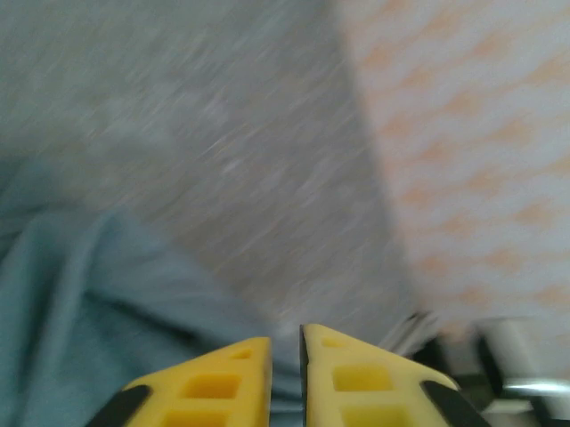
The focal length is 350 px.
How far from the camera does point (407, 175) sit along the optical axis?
2.287 ft

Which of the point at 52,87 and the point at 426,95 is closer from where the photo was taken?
the point at 52,87

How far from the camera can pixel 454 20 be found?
58.4 centimetres

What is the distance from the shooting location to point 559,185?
0.541 m

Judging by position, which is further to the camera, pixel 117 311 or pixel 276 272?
pixel 276 272

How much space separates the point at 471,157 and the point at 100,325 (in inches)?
24.28

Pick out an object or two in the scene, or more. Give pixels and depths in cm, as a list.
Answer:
- cloth [80, 302]: 26.2 cm

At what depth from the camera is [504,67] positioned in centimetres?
55.3

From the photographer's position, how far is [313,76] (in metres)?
0.560

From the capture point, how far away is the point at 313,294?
47.7 centimetres

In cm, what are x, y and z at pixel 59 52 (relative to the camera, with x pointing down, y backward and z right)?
(-13.8, -29.5, -18.9)

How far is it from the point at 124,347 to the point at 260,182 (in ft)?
0.781

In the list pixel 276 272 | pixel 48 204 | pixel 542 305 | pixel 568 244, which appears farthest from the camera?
pixel 542 305

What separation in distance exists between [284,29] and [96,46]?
296 mm

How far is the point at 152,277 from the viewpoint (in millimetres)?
313

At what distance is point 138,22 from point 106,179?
17.1 centimetres

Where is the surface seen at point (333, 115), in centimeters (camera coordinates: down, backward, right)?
(-16.5, -58.1, 8.8)

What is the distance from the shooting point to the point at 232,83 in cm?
43.2
